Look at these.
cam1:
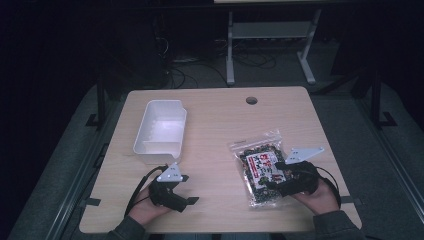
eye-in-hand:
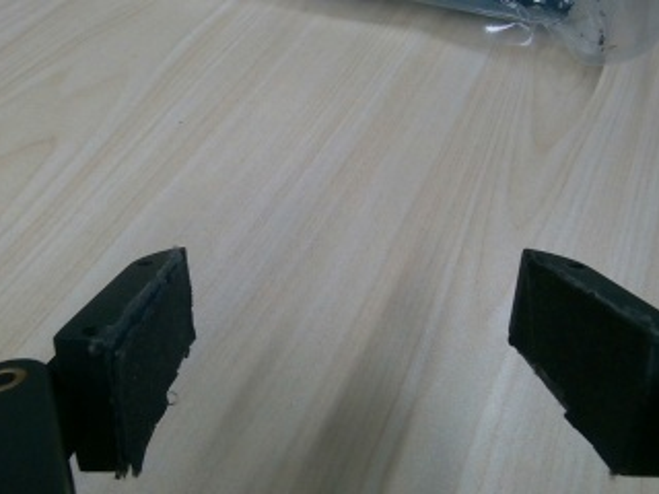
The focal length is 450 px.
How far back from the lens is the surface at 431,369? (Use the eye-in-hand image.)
The surface at 431,369 sits about 139 millimeters away.
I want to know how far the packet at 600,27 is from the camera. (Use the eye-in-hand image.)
Somewhere near 233 millimeters.
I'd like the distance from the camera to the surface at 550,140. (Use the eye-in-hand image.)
The camera is 191 millimeters from the surface at 550,140.
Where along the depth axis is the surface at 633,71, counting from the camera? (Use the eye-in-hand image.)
Estimated at 219 millimeters.
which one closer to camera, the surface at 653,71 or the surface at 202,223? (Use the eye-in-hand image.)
The surface at 202,223, by the look of it.
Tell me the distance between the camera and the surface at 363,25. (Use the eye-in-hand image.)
I'd estimate 213 millimeters.
